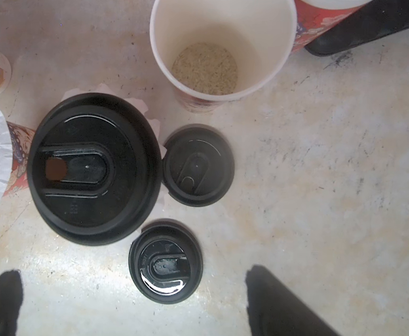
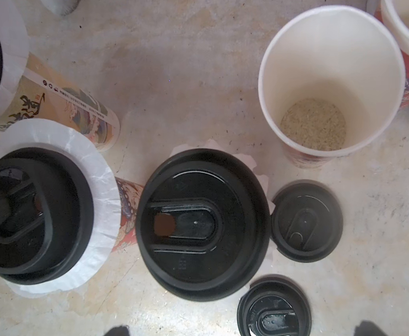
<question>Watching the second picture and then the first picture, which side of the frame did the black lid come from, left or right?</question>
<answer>right</answer>
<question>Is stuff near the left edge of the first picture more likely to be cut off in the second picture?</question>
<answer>no</answer>
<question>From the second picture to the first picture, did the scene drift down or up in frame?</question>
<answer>up</answer>
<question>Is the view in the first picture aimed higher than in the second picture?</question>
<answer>no</answer>
